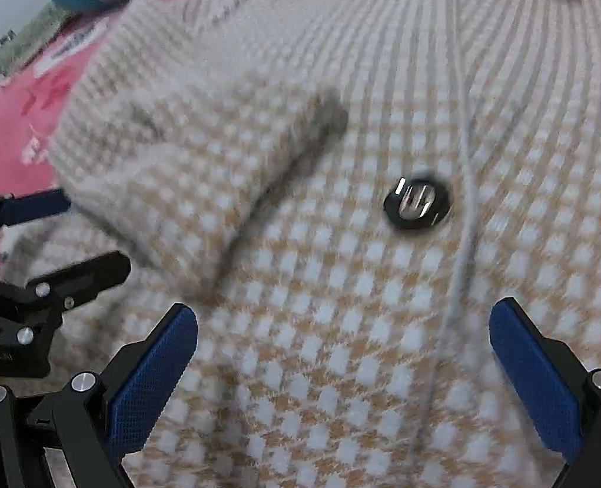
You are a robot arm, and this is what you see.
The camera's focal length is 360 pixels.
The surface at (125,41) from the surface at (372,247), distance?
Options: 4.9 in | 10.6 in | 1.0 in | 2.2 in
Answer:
10.6 in
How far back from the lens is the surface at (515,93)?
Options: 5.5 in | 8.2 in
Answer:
5.5 in
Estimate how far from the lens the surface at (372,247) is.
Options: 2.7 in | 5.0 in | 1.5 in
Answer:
5.0 in
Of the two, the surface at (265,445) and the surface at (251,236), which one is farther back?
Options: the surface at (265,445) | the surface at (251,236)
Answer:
the surface at (251,236)
